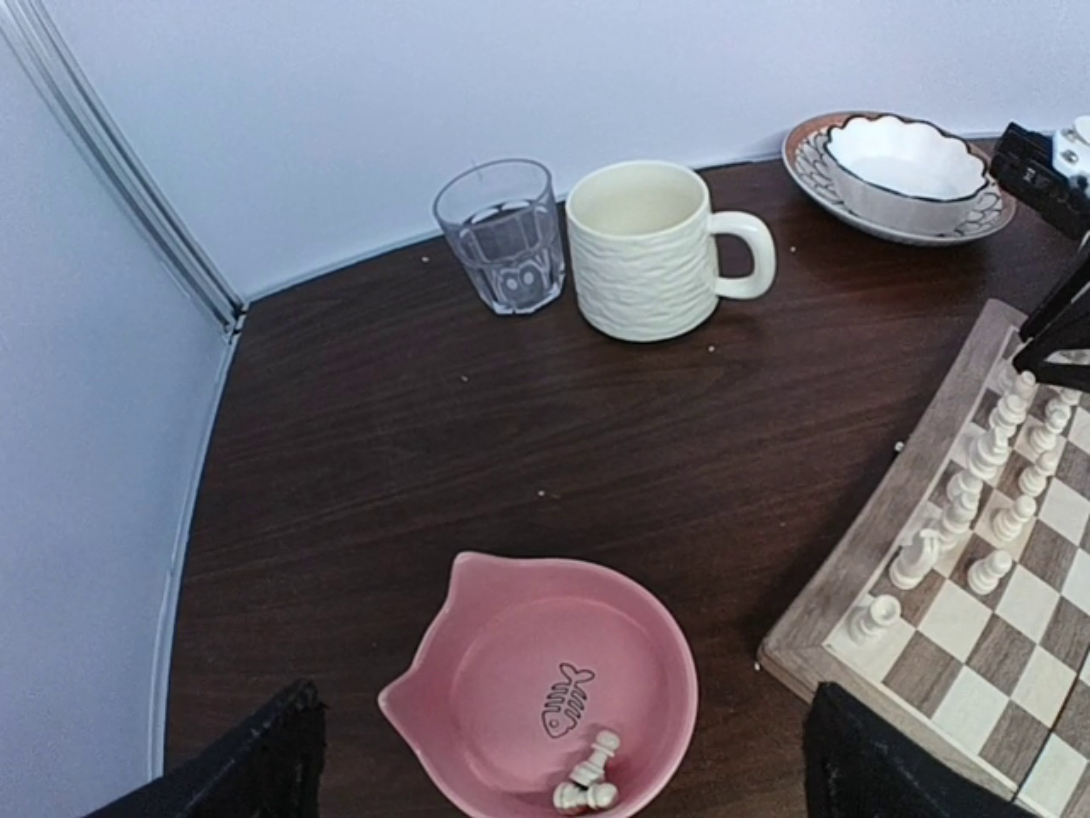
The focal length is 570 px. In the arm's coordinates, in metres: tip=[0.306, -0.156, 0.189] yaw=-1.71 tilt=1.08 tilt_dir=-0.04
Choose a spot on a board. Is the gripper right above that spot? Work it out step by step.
Board: pixel (981, 677)
Where the gripper would land: (635, 766)
Gap right in the picture ≈ 0.162 m
Gap up in the picture ≈ 0.014 m
Picture right, in the arm's axes = (cos(yaw), sin(yaw)) = (cos(-1.71), sin(-1.71)) = (-0.139, -0.990)
Picture up, in the arm's axes = (-sin(yaw), cos(yaw)) = (0.990, -0.139)
Move = gap right × picture right + gap up × picture up = 0.162 × (-0.139, -0.990) + 0.014 × (0.990, -0.139) = (-0.009, -0.162) m
Goal = tip + move = (0.306, -0.156) + (-0.009, -0.162) = (0.297, -0.318) m
Distance to move = √((-0.009)² + (-0.162)²) = 0.162 m
Lined up (within 0.02 m)? 0.162 ≥ 0.02, so no
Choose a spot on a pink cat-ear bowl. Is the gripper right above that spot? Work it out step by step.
Pink cat-ear bowl: pixel (542, 655)
Where the gripper would land: (635, 766)
Gap right in the picture ≈ -0.043 m
Gap up in the picture ≈ 0.057 m
Picture right, in the arm's axes = (cos(yaw), sin(yaw)) = (cos(-1.71), sin(-1.71)) = (-0.139, -0.990)
Picture up, in the arm's axes = (-sin(yaw), cos(yaw)) = (0.990, -0.139)
Move = gap right × picture right + gap up × picture up = -0.043 × (-0.139, -0.990) + 0.057 × (0.990, -0.139) = (0.062, 0.035) m
Goal = tip + move = (0.306, -0.156) + (0.062, 0.035) = (0.368, -0.121) m
Distance to move = √(0.062² + 0.035²) = 0.071 m
Lined up (within 0.02 m)? 0.071 ≥ 0.02, so no
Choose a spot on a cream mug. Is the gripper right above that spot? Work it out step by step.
Cream mug: pixel (649, 282)
Where the gripper would land: (635, 766)
Gap right in the picture ≈ 0.029 m
Gap up in the picture ≈ 0.255 m
Picture right, in the arm's axes = (cos(yaw), sin(yaw)) = (cos(-1.71), sin(-1.71)) = (-0.139, -0.990)
Picture up, in the arm's axes = (-sin(yaw), cos(yaw)) = (0.990, -0.139)
Move = gap right × picture right + gap up × picture up = 0.029 × (-0.139, -0.990) + 0.255 × (0.990, -0.139) = (0.248, -0.064) m
Goal = tip + move = (0.306, -0.156) + (0.248, -0.064) = (0.554, -0.220) m
Distance to move = √(0.248² + (-0.064)²) = 0.256 m
Lined up (within 0.02 m)? 0.256 ≥ 0.02, so no
